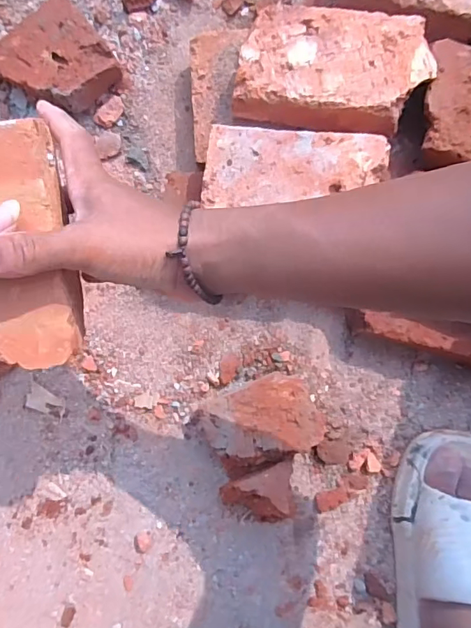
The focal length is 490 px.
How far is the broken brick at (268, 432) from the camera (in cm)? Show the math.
Edge pixels: (209, 445), (313, 401)
Actual size ~ 11.1 cm
Size in pixels = sqrt((313 - 209)**2 + (445 - 401)**2) = 113 px
Distance from the camera = focal length * actual size / size in pixels = 490 * 11.1 / 113 = 48.1 cm
